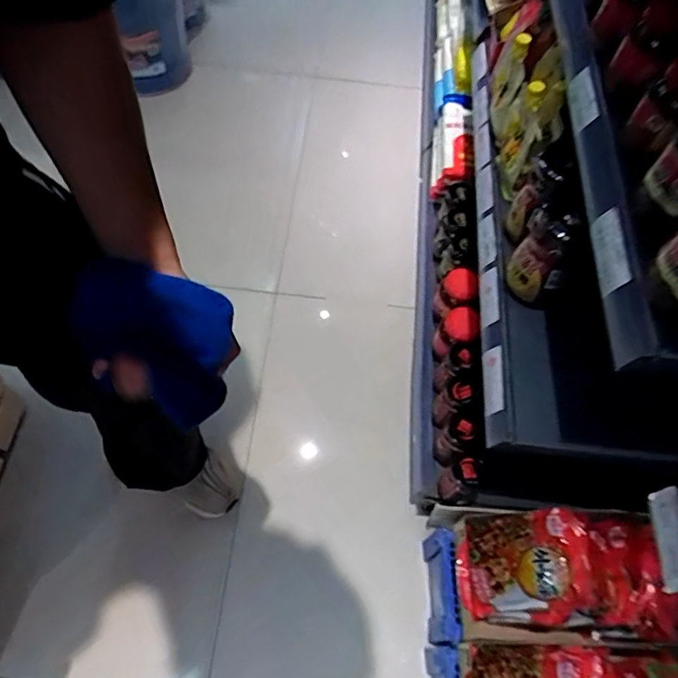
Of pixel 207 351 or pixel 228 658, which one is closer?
pixel 207 351

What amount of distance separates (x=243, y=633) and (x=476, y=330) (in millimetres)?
666

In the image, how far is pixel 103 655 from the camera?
93.8 cm

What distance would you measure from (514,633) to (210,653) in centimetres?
50.4

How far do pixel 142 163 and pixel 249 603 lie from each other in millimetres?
826

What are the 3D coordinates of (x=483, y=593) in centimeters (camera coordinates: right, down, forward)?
(21.1, 37.0, 82.3)

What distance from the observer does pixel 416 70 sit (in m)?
2.126

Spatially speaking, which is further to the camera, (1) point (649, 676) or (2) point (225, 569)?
(2) point (225, 569)

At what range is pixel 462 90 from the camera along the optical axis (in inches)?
61.88

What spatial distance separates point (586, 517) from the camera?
0.833m

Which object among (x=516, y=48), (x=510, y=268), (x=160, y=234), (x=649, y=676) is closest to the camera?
(x=160, y=234)

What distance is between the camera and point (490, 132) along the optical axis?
3.818 feet

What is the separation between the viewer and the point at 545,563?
2.544 ft

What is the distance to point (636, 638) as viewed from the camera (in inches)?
30.11

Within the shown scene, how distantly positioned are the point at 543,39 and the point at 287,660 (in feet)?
4.215

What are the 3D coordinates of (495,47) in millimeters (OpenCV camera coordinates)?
(364, -676, 1313)

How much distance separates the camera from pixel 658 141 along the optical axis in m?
0.666

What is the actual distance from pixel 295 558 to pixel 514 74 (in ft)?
3.253

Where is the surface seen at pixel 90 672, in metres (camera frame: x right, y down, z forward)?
(-0.406, 0.544, 0.924)

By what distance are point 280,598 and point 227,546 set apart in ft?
0.445

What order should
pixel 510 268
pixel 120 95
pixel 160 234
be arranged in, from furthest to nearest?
pixel 510 268, pixel 160 234, pixel 120 95

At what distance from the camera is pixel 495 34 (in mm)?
1343

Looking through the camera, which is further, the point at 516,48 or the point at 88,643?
the point at 516,48
